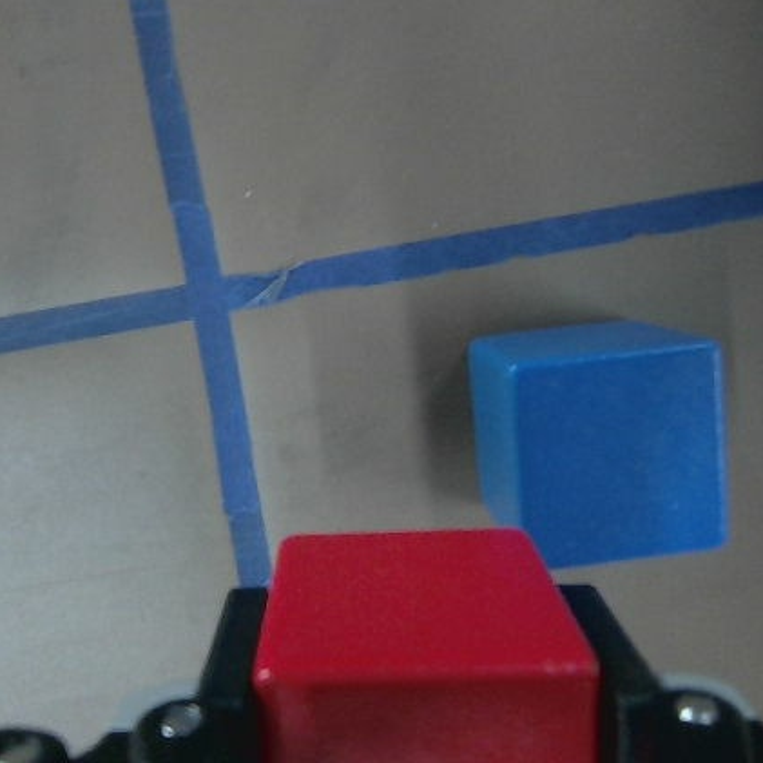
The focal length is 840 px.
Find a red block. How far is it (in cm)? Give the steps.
Position in the image: (424, 626)
Edge pixels: (258, 646), (591, 646)
Apparent span = 591 - 258 = 333 px
True span: about 4.9 cm
Distance = focal length * true span / apparent span = 840 * 4.9 / 333 = 12.4 cm
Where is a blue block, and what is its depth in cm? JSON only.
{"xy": [600, 437], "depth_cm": 19.2}
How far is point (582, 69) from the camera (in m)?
0.231
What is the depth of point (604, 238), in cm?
23.7
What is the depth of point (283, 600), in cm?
13.6
